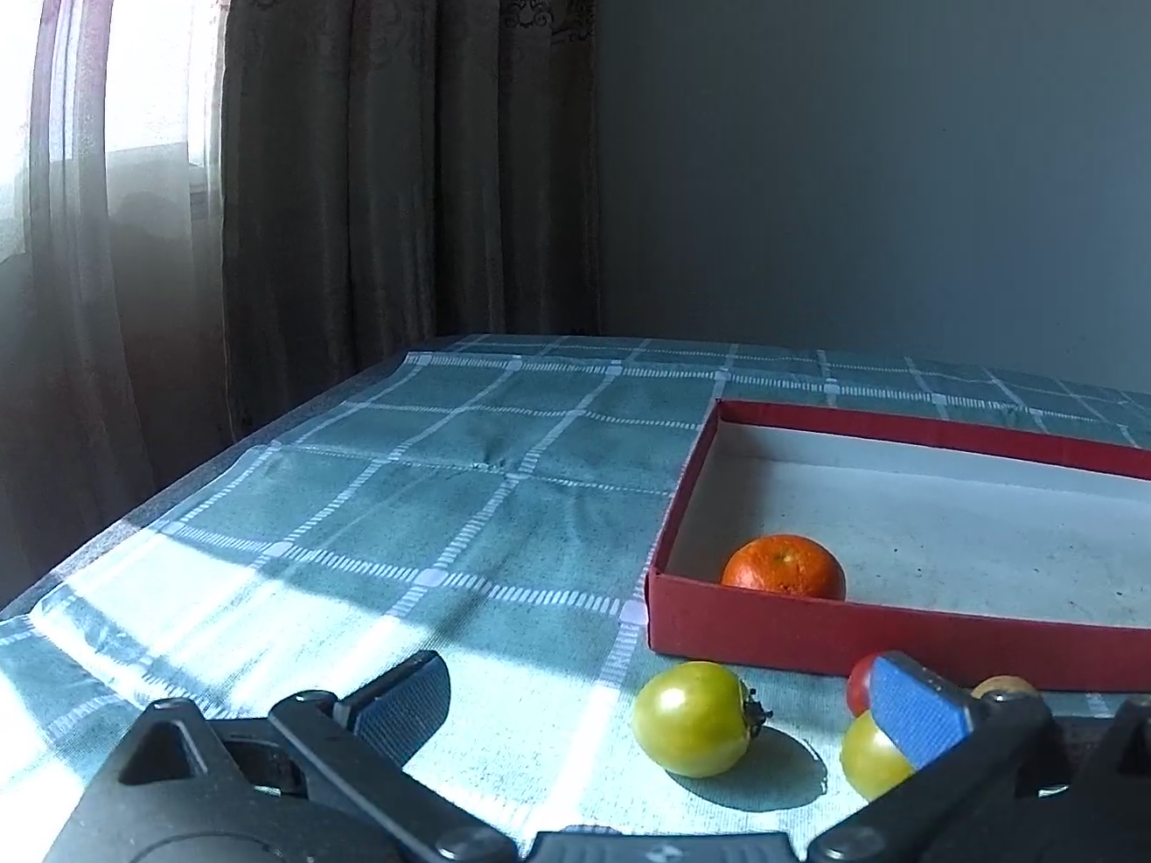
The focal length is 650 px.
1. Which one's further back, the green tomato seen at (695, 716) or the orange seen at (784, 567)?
the orange
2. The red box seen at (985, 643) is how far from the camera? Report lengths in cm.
19 cm
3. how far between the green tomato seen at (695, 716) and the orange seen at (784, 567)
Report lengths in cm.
7 cm
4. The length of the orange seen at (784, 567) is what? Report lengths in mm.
40 mm
